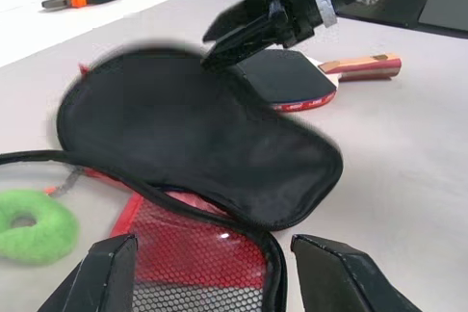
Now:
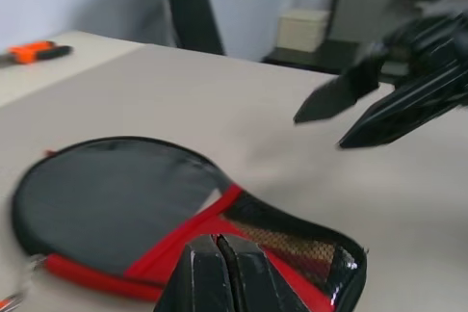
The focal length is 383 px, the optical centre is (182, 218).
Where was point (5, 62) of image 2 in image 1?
[60, 5]
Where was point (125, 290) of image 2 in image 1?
[147, 184]
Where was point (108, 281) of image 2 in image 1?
[134, 177]
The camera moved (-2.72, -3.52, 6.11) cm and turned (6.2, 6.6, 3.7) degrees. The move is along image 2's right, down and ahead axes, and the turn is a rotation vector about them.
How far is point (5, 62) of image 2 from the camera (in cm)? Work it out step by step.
Match in image 1: (60, 5)
Lens distortion: too large to triangulate
Depth by eye ≈ 63.2 cm
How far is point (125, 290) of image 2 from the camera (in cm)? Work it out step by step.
Match in image 1: (147, 184)
Lens distortion: small
With the camera's turn undone = (147, 184) rotated by (-6.2, -6.6, -3.7) degrees = (101, 229)
Disparity in y = 229 - 290 = -61 px
Pixels from centre = 229 - 218 = 11 px
Depth = (focal length × move down - pixels from centre × move ahead) / disparity = (383 × (-3.52) - 11 × 6.11) / (-61) = (-1348.16 - 67.21) / (-61) = -1415.37 / (-61) = 23.2 cm
